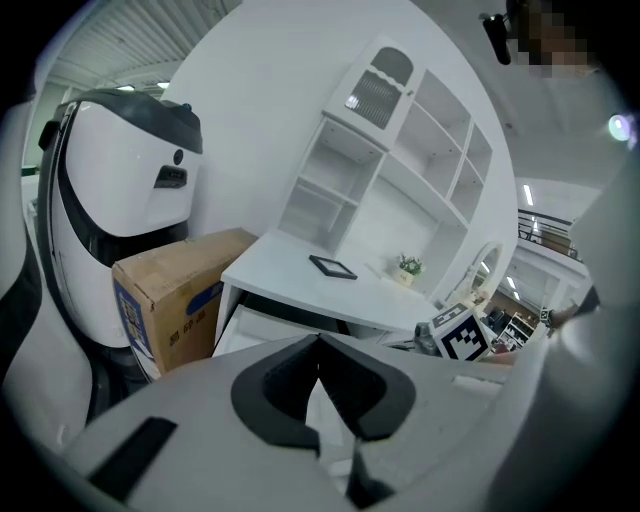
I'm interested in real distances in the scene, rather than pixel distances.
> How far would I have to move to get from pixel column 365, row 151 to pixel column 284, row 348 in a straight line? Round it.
74 centimetres
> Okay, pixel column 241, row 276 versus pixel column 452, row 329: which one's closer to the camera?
pixel column 452, row 329
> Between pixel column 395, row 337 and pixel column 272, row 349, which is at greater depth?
pixel column 395, row 337
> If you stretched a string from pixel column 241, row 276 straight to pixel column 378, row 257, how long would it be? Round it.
86 centimetres
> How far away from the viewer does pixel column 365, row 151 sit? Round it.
56 centimetres
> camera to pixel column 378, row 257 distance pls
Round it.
93 centimetres
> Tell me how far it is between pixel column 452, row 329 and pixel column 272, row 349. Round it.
19 centimetres
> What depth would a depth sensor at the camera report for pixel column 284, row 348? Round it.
8 centimetres
